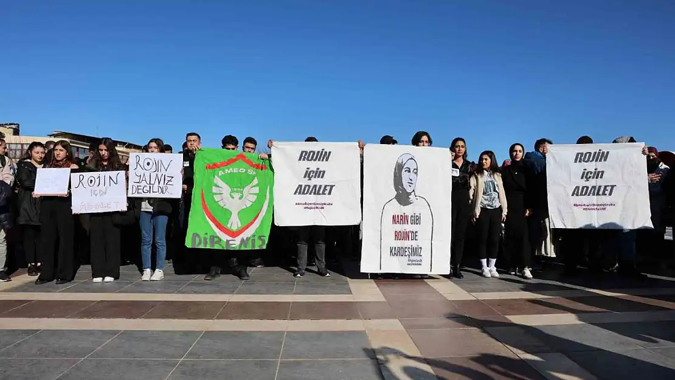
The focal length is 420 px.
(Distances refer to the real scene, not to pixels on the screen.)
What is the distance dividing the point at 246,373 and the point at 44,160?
5320 mm

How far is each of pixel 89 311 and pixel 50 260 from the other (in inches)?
80.4

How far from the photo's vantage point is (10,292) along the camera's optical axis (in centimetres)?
561

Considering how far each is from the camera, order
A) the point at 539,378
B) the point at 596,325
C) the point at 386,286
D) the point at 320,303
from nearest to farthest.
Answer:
the point at 539,378
the point at 596,325
the point at 320,303
the point at 386,286

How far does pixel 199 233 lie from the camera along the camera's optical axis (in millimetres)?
6309

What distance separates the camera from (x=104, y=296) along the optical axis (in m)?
5.43

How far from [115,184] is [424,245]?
15.6ft

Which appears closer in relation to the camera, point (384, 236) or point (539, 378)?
point (539, 378)

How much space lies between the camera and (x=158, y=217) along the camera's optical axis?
20.8 ft

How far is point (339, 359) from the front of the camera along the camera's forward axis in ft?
11.4

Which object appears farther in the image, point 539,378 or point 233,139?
point 233,139

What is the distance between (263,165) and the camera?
655cm

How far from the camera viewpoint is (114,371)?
320cm

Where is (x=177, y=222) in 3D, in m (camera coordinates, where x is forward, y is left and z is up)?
(7.63, 2.91, -0.60)

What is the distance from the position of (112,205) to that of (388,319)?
174 inches

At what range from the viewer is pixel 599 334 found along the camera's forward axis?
13.2 ft

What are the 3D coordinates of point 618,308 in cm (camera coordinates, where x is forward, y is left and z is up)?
(491, -329, -139)

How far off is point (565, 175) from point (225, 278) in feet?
18.3

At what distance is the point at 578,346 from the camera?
147 inches

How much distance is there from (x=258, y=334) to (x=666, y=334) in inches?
154

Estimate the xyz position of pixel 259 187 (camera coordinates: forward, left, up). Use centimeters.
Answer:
(649, 121, 4)

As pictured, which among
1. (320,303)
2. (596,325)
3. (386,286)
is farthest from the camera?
(386,286)
